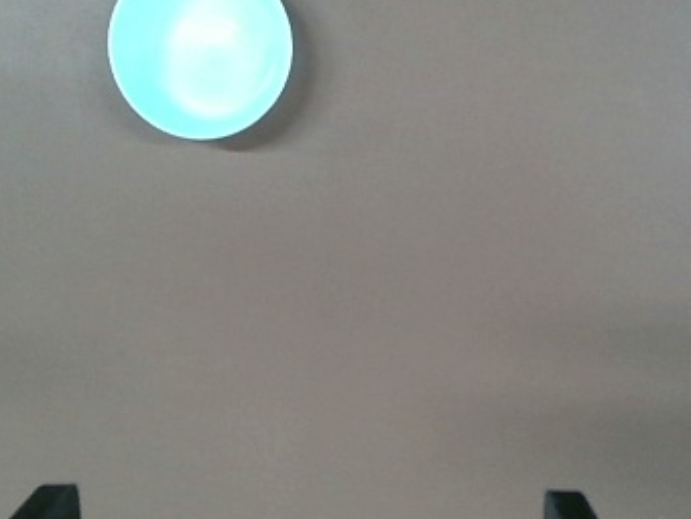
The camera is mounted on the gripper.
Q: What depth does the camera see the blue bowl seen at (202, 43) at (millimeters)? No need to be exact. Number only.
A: 540
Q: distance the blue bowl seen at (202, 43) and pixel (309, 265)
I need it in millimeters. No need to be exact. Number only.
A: 173
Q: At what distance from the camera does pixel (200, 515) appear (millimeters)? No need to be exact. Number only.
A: 611
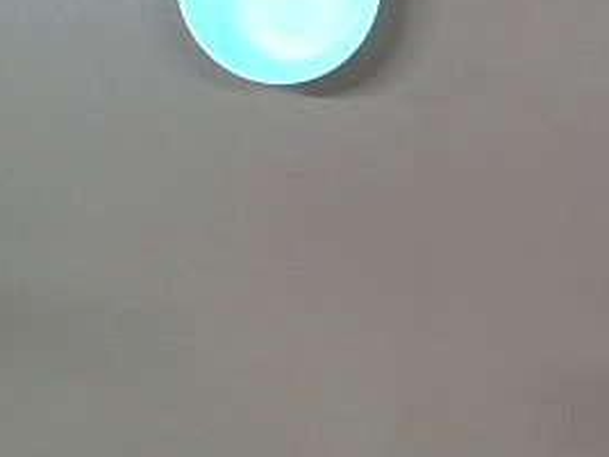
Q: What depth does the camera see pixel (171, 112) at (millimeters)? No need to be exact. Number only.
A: 588
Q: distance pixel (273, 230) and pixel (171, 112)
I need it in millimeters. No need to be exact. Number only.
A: 100
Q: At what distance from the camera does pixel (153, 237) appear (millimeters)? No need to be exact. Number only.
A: 607
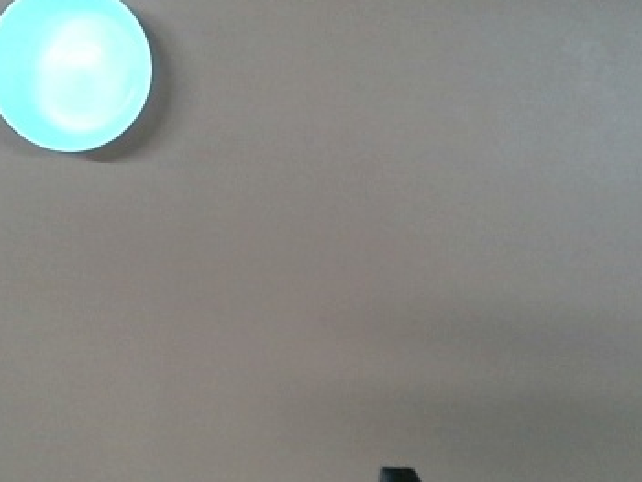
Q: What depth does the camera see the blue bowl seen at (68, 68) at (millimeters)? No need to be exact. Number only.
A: 519
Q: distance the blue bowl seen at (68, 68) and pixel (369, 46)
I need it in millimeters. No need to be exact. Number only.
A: 231
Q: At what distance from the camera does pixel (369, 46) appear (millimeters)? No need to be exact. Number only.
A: 552
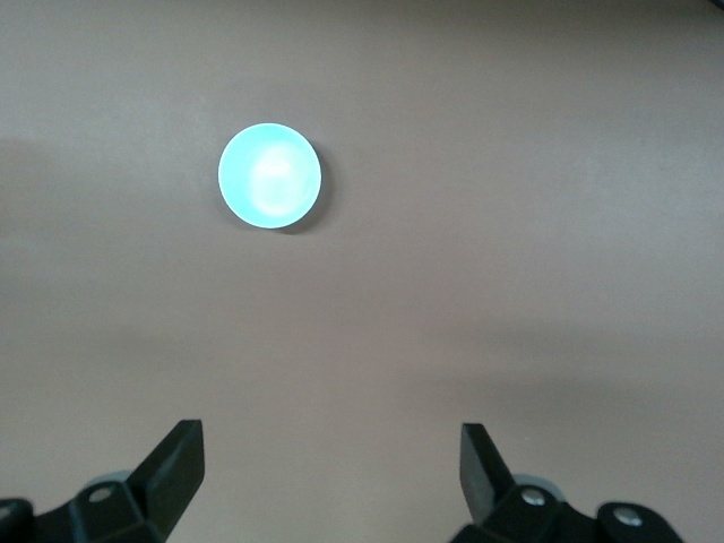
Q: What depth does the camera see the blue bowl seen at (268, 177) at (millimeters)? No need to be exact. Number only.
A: 544
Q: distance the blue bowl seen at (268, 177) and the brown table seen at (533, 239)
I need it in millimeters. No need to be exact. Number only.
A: 342
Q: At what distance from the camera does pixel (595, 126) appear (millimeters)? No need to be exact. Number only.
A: 534
